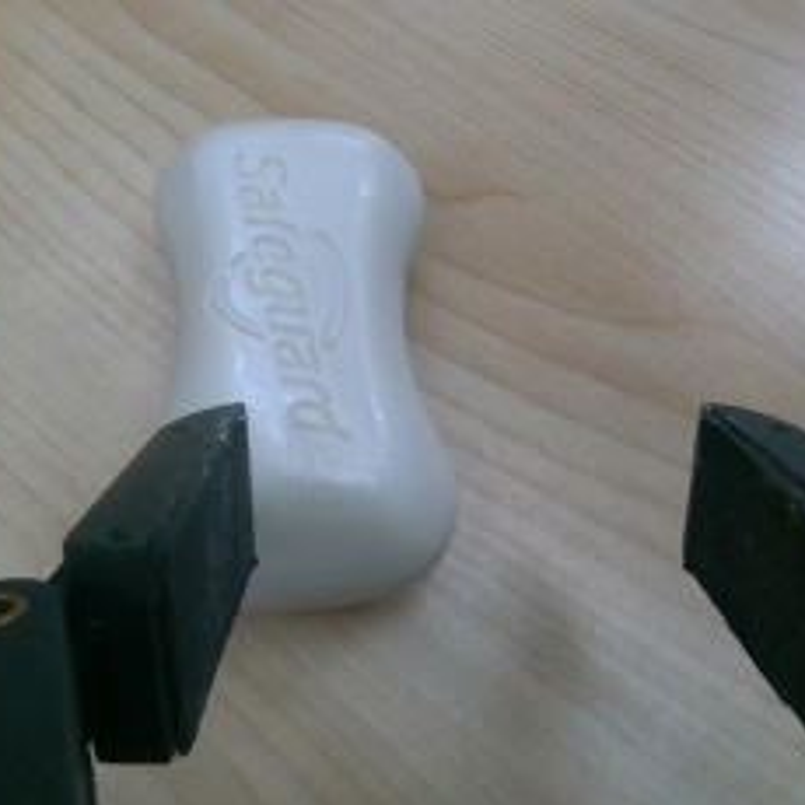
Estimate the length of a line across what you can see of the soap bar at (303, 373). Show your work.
Real size ≈ 8.6 cm
Edges: (274, 122), (330, 605)
Size in the image = sqrt((330 - 274)^2 + (605 - 122)^2) = 486 px
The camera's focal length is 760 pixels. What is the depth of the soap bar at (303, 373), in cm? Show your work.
Distance from the camera = focal length * real size / size in the image = 760 * 8.6 / 486 = 13.4 cm
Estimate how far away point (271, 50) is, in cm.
19.0
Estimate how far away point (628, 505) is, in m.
0.144
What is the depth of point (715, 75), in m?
0.197
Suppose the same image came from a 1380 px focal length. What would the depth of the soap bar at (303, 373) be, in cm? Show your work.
Distance from the camera = focal length * real size / size in the image = 1380 * 8.6 / 486 = 24.4 cm
